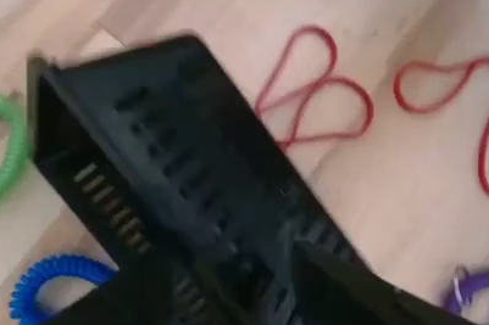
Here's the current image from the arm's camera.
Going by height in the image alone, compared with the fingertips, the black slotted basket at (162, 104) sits higher.
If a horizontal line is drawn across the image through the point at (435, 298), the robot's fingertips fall above it.
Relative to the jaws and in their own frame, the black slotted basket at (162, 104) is 2.0 cm to the left, 4.1 cm up and 1.5 cm forward.
